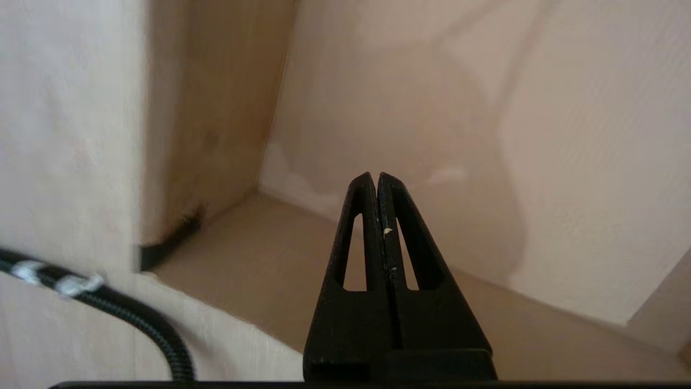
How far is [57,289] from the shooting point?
34.9 centimetres

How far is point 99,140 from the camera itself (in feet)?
0.854

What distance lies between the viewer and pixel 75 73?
0.784 feet

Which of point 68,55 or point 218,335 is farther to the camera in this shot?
point 218,335

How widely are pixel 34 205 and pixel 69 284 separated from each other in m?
0.085

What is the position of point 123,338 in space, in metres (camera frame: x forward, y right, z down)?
(0.373, -0.243, 0.154)

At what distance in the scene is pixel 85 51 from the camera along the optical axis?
0.749 ft

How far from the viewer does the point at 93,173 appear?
0.279 m

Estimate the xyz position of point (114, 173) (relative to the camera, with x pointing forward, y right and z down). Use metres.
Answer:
(0.271, -0.183, -0.018)

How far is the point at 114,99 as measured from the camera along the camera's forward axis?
0.783ft

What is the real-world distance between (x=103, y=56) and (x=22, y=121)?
0.119m

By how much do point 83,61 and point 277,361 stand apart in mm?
275

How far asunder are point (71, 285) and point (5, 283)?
13.0cm

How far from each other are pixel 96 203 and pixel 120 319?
0.390 ft

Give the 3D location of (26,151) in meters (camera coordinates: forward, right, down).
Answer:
(0.291, -0.273, -0.038)

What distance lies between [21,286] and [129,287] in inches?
6.64

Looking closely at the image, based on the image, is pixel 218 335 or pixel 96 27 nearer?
pixel 96 27

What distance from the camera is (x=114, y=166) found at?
10.56 inches

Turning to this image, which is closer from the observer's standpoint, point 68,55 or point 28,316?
point 68,55

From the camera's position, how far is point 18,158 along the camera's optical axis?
0.298m

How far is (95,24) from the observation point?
8.51 inches
